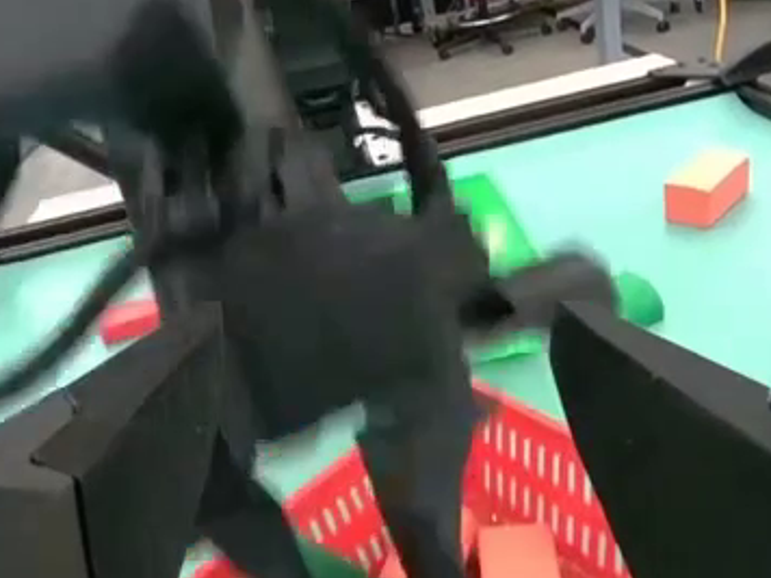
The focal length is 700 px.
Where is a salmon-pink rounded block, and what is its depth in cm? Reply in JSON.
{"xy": [709, 187], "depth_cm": 45.0}
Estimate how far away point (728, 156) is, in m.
0.477
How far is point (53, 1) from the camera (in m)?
0.105
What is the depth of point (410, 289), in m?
0.126
